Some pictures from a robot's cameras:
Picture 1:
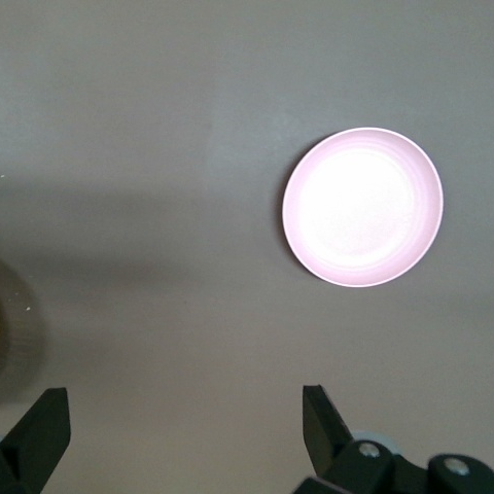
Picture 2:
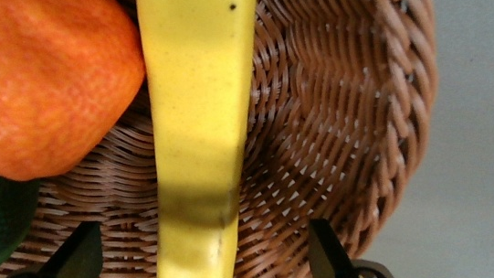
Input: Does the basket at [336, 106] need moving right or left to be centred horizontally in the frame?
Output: left
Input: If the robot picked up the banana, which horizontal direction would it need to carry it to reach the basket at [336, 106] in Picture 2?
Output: right
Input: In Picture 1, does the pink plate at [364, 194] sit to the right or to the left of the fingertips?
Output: right
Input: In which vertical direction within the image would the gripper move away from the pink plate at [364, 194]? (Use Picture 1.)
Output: down
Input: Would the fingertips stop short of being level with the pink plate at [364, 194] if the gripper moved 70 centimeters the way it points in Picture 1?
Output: no
